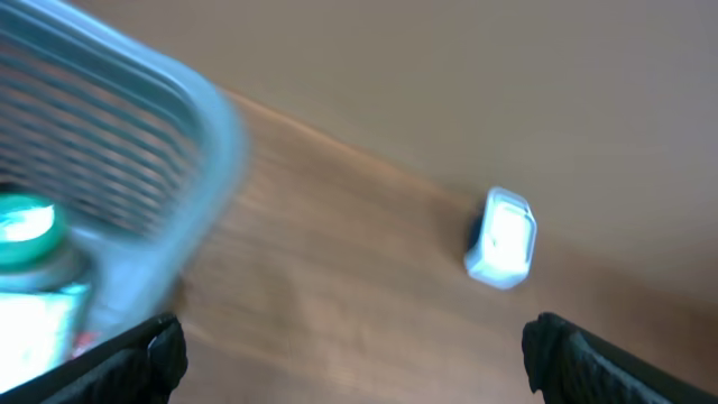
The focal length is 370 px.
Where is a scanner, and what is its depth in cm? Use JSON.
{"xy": [502, 238], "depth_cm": 58.4}
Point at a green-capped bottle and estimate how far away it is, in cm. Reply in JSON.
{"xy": [22, 219], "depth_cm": 30.7}
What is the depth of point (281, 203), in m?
0.548
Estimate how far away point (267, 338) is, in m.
0.447
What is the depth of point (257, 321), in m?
0.452
